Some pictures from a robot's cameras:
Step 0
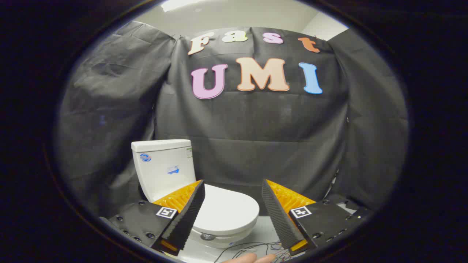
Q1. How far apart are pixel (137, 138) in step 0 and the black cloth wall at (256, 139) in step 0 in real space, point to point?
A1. About 847 millimetres apart.

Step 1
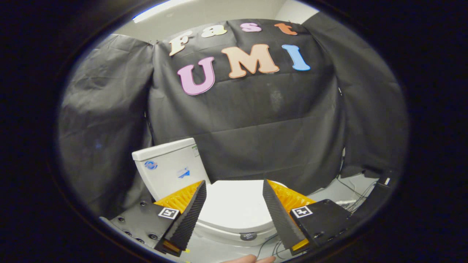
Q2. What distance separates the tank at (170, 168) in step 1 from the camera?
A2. I'd say 435 millimetres.

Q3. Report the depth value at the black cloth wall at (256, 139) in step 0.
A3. 751 millimetres from the camera.

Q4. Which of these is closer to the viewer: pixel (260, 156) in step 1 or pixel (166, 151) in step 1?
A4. It's pixel (166, 151) in step 1.

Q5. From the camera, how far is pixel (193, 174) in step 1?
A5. Looks like 539 millimetres.

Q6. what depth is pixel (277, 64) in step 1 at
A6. Approximately 622 millimetres.

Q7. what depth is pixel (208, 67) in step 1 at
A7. Around 665 millimetres.

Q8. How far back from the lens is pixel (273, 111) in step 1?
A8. 709 millimetres from the camera.

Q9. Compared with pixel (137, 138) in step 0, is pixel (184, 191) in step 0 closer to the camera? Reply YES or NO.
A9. YES

